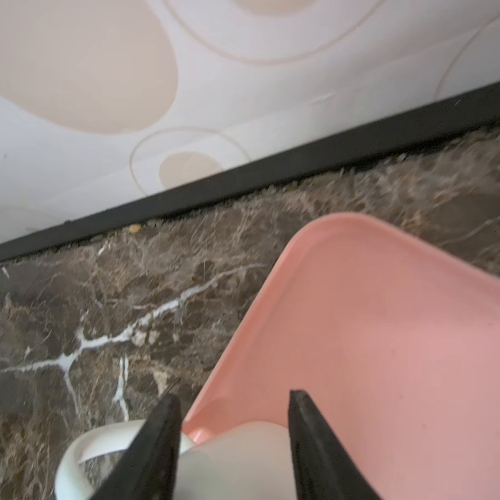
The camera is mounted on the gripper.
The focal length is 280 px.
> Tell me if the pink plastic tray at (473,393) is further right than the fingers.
yes
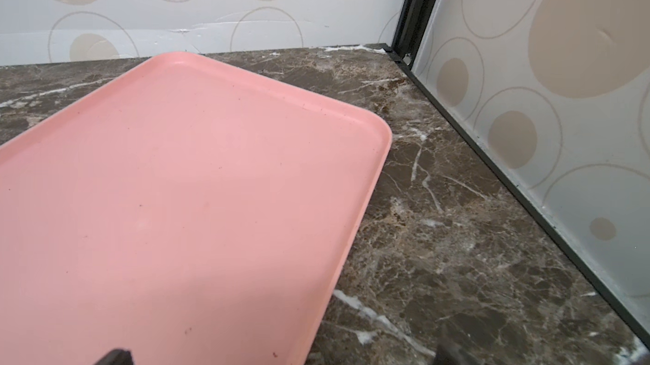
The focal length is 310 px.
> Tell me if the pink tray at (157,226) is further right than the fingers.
no
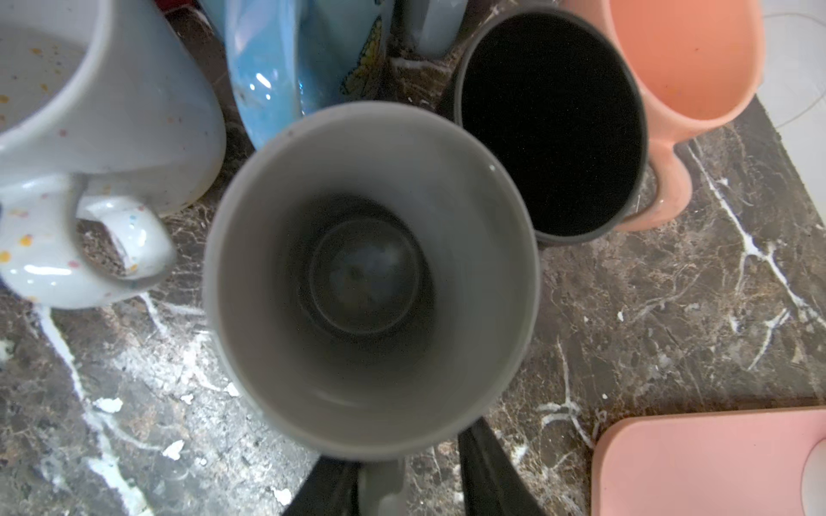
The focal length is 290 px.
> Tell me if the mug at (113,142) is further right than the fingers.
no
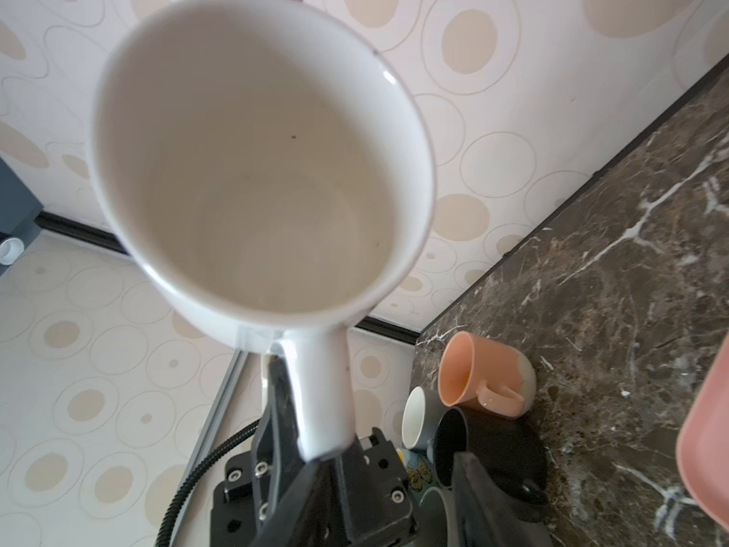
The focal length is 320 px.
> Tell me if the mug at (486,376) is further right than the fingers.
yes
